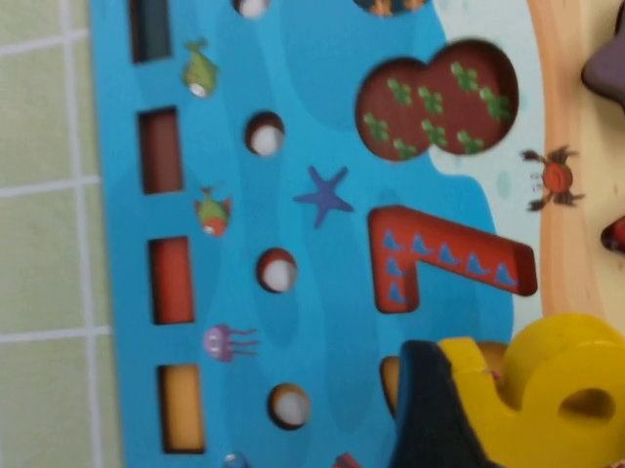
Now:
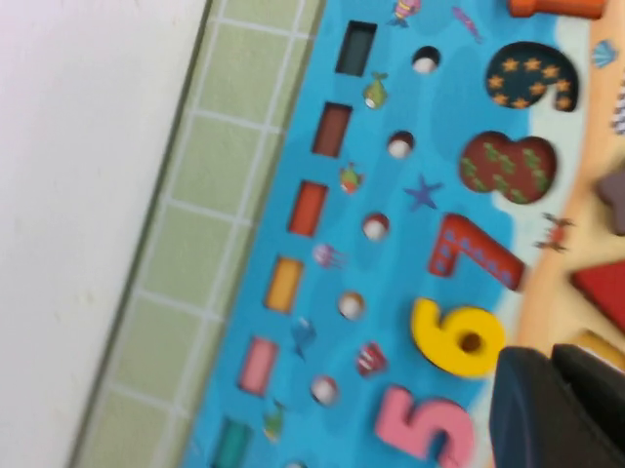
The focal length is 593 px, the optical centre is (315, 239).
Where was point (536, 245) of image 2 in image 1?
[529, 208]
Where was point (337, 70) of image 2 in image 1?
[136, 61]
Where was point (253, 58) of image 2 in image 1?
[26, 92]
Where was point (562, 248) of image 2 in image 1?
[573, 196]
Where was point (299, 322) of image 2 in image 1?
[224, 461]
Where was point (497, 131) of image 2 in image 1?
[396, 55]
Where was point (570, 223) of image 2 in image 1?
[568, 153]
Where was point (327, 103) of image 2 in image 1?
[140, 115]
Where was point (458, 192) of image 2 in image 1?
[375, 172]
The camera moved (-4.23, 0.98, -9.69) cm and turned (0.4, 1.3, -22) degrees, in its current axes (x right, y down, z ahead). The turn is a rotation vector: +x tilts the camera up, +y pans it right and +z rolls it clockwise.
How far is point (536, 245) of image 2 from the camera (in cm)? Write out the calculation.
Same point in image 1: (529, 208)
Lens distortion: small
Without the rotation = (529, 208) rotated by (-0.4, -1.3, 22) degrees = (510, 292)
Parallax in y = 292 - 245 = 47 px
Pixels from centre = 292 - 239 = 53 px
Depth = (focal length * move down - pixels from centre * move ahead) / parallax = (593 * 0.98 - 53 * (-9.69)) / 47 = (581.14 - (-513.57)) / 47 = 1094.71 / 47 = 23.3 cm
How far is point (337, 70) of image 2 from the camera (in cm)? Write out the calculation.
Same point in image 1: (136, 61)
Lens distortion: small
Without the rotation = (136, 61) rotated by (-0.4, -1.3, 22) degrees = (201, 8)
Parallax in x = 201 - 337 = -136 px
Pixels from centre = 201 - 315 = -114 px
Depth = (focal length * move right - pixels from centre * move ahead) / parallax = (593 * (-4.23) - (-114) * (-9.69)) / (-136) = (-2508.39 - 1104.66) / (-136) = -3613.05 / (-136) = 26.6 cm
